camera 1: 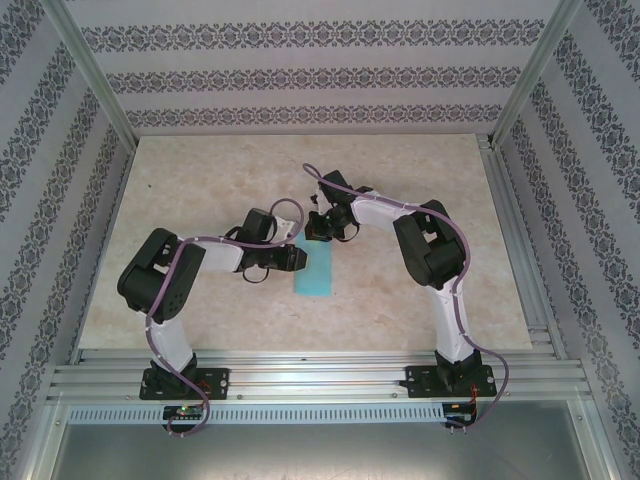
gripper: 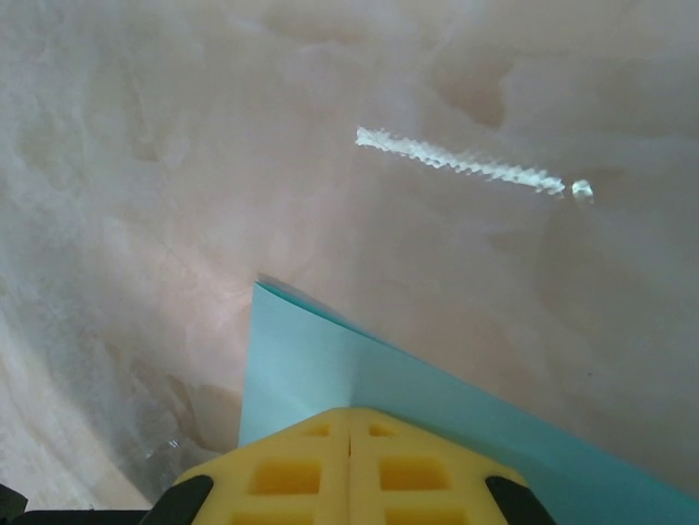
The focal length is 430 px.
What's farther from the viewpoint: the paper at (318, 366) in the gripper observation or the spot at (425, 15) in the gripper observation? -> paper at (318, 366) in the gripper observation
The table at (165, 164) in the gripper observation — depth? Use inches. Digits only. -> 4.3
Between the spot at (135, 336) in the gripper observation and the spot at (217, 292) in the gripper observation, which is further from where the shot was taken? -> spot at (135, 336) in the gripper observation
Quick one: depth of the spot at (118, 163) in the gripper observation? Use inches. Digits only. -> 4.7
